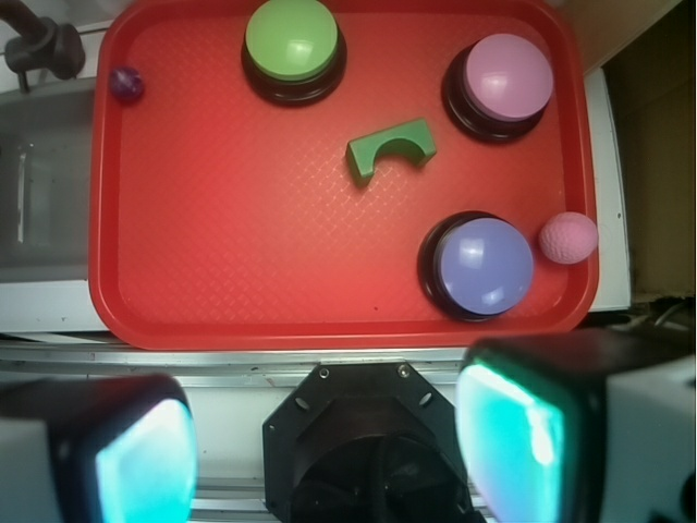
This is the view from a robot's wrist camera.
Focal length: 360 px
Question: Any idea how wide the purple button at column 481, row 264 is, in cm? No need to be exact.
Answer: 7

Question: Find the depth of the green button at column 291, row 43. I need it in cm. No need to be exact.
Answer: 26

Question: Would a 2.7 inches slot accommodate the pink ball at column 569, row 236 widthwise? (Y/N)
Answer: Y

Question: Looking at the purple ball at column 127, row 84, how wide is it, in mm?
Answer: 27

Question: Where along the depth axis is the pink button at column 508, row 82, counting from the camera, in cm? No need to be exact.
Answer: 26

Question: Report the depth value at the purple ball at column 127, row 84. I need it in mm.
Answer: 276

